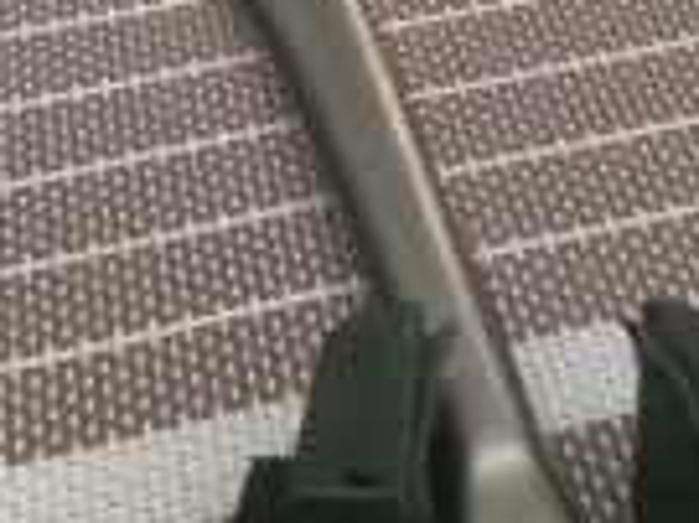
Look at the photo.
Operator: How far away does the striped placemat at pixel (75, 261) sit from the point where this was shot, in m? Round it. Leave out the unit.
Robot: 0.13
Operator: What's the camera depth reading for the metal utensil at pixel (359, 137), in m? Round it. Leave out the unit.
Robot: 0.13
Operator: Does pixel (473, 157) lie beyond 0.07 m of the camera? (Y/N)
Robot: Y
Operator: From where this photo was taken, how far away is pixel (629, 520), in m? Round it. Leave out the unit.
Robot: 0.11
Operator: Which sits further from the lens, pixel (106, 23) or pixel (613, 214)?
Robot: pixel (106, 23)
